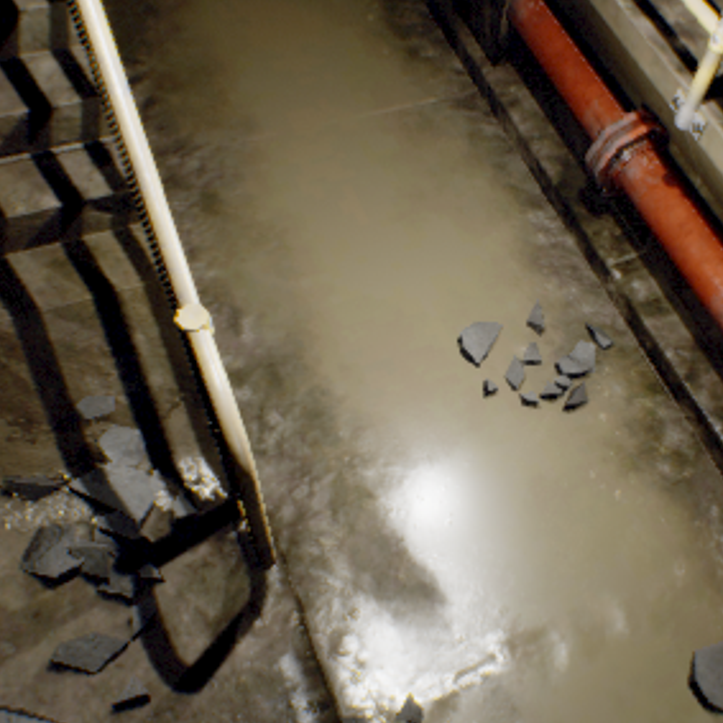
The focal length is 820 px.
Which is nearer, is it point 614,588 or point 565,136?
point 614,588

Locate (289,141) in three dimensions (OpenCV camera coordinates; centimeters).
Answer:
(-30, -101, 385)

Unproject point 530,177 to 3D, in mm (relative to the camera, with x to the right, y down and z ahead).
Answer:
(811, -865, 3779)

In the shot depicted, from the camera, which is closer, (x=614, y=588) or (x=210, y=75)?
(x=614, y=588)

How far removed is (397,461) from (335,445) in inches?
9.2

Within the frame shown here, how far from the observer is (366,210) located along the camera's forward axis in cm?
365

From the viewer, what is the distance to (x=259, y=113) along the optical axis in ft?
12.9

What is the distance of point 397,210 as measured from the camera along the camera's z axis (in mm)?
3651

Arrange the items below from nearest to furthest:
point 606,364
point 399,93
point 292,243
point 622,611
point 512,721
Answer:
point 512,721, point 622,611, point 606,364, point 292,243, point 399,93

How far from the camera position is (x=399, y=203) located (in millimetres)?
3673

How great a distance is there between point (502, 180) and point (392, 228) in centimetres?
61

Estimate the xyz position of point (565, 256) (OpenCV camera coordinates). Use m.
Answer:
(0.92, -0.47, 3.54)

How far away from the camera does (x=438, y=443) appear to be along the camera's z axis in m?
3.06

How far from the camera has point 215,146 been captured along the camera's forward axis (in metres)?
3.81

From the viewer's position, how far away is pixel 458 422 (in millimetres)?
3109

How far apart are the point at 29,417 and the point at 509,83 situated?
260 cm

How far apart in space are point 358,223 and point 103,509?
160cm

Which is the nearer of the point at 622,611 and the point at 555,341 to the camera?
the point at 622,611

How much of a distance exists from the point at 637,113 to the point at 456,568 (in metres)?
1.89

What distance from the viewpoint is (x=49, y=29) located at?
111 inches

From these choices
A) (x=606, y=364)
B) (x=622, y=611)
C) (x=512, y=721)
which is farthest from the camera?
(x=606, y=364)

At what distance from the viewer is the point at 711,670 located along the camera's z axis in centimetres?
258

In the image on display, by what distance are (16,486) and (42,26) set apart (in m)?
1.45
